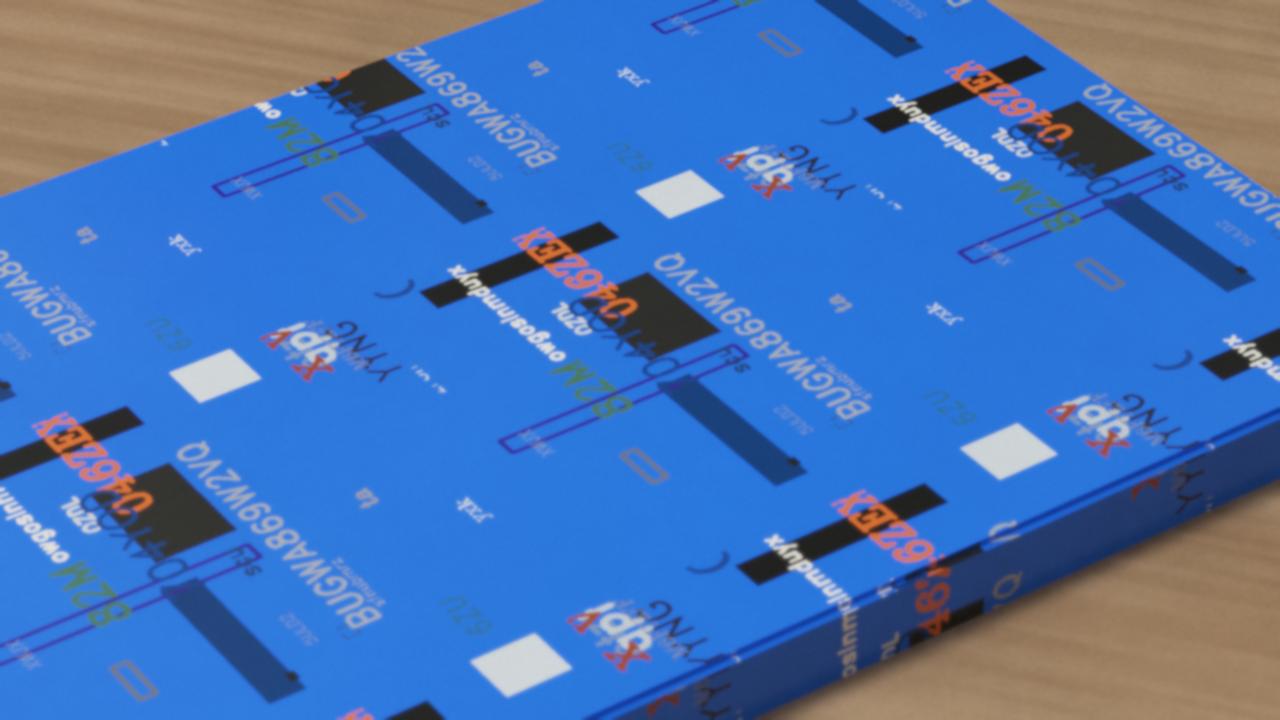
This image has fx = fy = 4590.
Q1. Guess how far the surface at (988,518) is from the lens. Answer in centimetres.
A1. 57.1 centimetres.

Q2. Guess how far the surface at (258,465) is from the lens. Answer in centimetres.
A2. 58.4 centimetres.

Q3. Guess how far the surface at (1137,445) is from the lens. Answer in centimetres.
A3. 58.3 centimetres.

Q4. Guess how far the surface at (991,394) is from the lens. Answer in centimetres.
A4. 59.3 centimetres.

